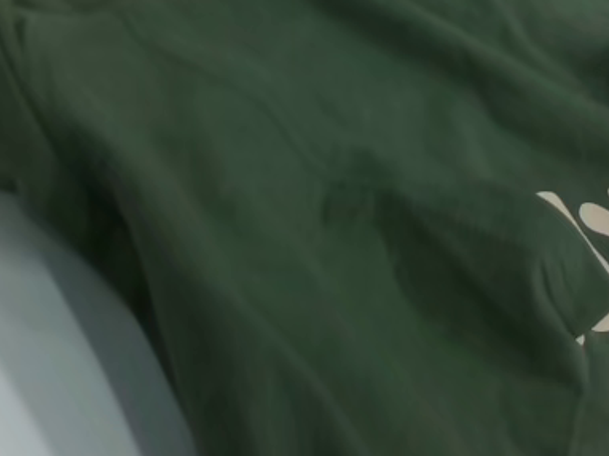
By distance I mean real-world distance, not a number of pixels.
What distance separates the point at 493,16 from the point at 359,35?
7.3 centimetres

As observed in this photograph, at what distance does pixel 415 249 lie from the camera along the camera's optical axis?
273 millimetres

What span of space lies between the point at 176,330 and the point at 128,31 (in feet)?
0.369

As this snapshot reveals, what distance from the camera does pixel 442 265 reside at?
26.9 centimetres

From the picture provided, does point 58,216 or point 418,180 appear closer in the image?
point 58,216

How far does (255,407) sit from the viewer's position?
214 millimetres

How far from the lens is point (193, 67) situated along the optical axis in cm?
29.5

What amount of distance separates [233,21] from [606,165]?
150mm

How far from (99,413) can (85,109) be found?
0.075 metres

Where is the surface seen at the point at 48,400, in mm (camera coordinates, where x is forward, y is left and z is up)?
(213, 57, -39)

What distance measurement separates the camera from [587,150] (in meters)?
0.370

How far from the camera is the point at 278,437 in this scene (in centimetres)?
21.3

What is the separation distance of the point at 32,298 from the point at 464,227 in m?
0.118

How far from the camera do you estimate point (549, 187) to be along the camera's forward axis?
13.83 inches

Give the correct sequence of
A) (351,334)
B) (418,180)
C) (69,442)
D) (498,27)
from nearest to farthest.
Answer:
(69,442) → (351,334) → (418,180) → (498,27)

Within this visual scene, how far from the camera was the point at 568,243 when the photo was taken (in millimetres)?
275

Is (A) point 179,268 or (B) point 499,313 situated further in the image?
(B) point 499,313

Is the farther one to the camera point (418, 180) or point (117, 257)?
point (418, 180)

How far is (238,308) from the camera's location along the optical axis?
0.735 feet

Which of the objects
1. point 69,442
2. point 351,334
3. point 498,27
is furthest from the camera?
point 498,27

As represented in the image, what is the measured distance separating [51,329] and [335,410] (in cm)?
6.9

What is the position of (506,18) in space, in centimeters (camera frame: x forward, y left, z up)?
(39.9, -7.9, 8.3)

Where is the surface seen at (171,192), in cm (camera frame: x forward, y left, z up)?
(24.3, 3.3, 0.9)
